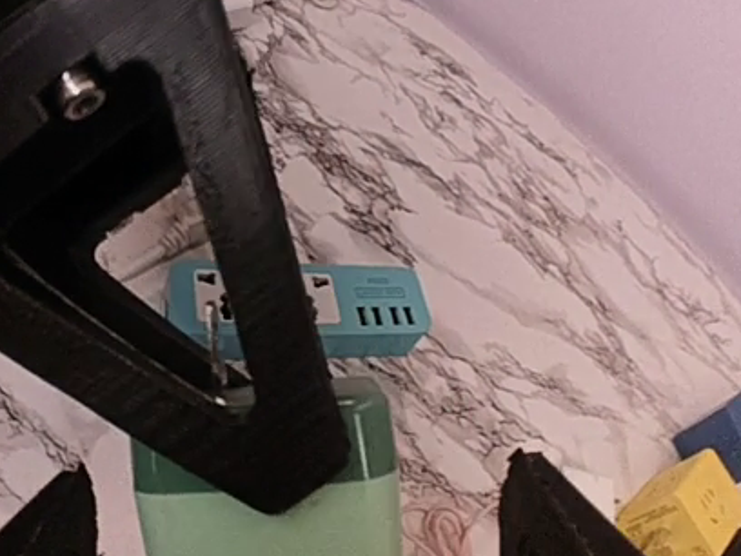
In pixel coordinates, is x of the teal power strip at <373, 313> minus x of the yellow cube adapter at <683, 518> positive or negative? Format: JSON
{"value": "negative"}
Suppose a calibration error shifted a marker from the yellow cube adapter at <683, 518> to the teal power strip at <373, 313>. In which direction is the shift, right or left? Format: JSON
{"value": "left"}
